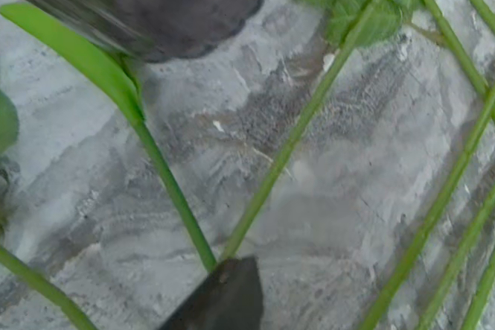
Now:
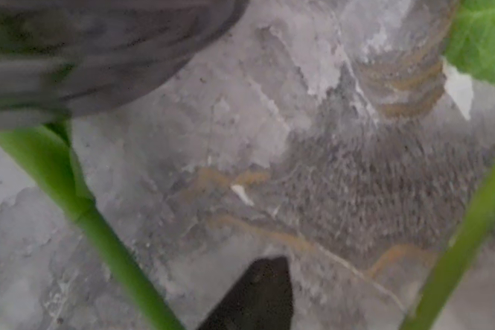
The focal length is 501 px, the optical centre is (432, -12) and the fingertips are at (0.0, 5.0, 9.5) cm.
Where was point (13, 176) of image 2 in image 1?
[82, 129]
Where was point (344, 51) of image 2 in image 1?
[281, 53]
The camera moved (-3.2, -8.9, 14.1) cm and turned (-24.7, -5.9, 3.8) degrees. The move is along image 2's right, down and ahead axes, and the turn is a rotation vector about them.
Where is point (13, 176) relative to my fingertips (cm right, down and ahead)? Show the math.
Match in image 1: (82, 129)
Lens distortion: small
With the camera's turn undone = (82, 129) rotated by (24.7, 5.9, -3.8) degrees = (166, -74)
Disparity in y = -74 - 176 = -250 px
Pixels from centre = -74 - (-12) = -62 px
Depth = (focal length * move down - pixels from centre * move ahead) / disparity = (501 * (-8.9) - (-62) * 14.1) / (-250) = (-4458.9 - (-874.2)) / (-250) = -3584.7 / (-250) = 14.3 cm
Right of the camera ~ -12.0 cm
Down from the camera ~ 5.1 cm
From the fingertips = (right, down, depth) - fingertips = (-12.0, 5.1, 14.3) - (0.0, 5.0, 9.5) = (-12.0, 0.1, 4.8) cm
Between the fingers? no
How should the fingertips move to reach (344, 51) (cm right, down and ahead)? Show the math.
Match in image 1: (281, 53)
Lens distortion: small
With the camera's turn undone = (281, 53) rotated by (24.7, 5.9, -3.8) degrees = (330, -158)
Disparity in y = -158 - 51 = -209 px
Pixels from centre = -158 - (-12) = -146 px
Depth = (focal length * move down - pixels from centre * move ahead) / disparity = (501 * (-8.9) - (-146) * 14.1) / (-209) = (-4458.9 - (-2058.6)) / (-209) = -2400.3 / (-209) = 11.5 cm
Right of the camera = (x - centre x) * depth / focal length = (344 - 432) * 11.5 / 501 = -2.0 cm
Down from the camera = (y - centre y) * depth / focal length = (51 - (-12)) * 11.5 / 501 = 1.4 cm
From the fingertips = (right, down, depth) - fingertips = (-2.0, 1.4, 11.5) - (0.0, 5.0, 9.5) = (-2.0, -3.6, 2.0) cm
Between the fingers? no
